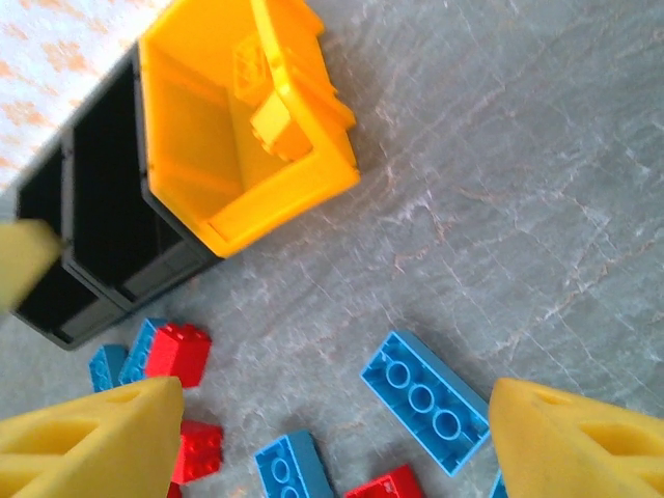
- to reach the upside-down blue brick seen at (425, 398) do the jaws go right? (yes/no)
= Yes.
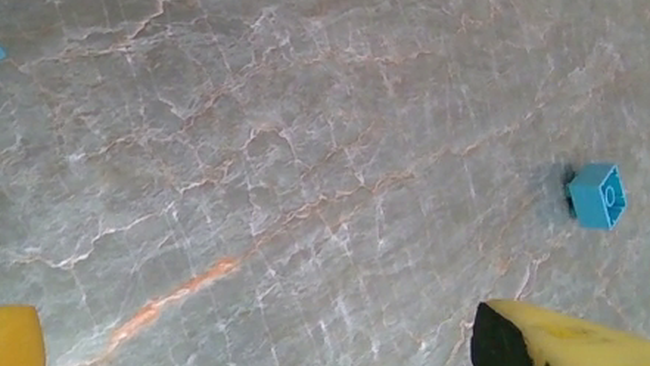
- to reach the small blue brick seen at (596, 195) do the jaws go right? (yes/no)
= Yes.
